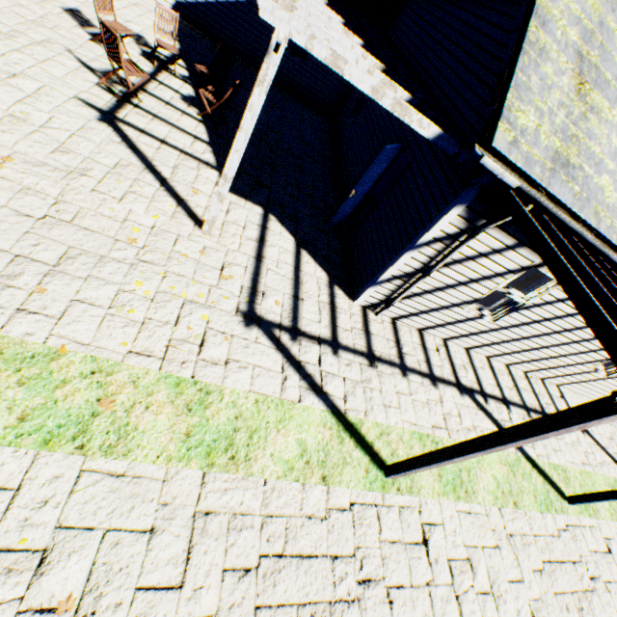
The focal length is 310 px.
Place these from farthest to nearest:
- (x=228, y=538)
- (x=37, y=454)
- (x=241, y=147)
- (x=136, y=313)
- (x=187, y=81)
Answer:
(x=187, y=81)
(x=241, y=147)
(x=136, y=313)
(x=228, y=538)
(x=37, y=454)

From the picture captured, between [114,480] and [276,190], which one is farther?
[276,190]

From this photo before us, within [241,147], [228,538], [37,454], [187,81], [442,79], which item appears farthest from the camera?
[187,81]

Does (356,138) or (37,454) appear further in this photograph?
(356,138)

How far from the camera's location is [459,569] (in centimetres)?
423

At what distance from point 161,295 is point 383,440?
12.9 feet

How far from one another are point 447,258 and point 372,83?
2.91 metres

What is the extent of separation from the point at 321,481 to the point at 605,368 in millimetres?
10738

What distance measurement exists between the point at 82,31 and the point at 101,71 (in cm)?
158

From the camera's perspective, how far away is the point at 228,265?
5.23m

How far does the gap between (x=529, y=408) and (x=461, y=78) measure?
294 inches

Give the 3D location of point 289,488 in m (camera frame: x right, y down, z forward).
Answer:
(-0.23, 2.16, 3.71)

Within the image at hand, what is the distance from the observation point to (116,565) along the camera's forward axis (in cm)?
263

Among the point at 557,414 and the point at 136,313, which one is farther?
the point at 136,313

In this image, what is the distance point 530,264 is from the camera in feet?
18.1

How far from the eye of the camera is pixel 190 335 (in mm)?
4164

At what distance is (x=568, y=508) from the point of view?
620cm

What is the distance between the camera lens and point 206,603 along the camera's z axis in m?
2.79

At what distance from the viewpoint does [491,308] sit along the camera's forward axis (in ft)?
23.2

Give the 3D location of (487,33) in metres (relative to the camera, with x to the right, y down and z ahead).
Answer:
(3.11, -4.79, 5.36)

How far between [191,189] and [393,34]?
877 centimetres

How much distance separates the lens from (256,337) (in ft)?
15.4

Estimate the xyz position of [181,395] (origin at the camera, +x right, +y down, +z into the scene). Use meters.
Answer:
(-1.51, 1.04, 3.68)
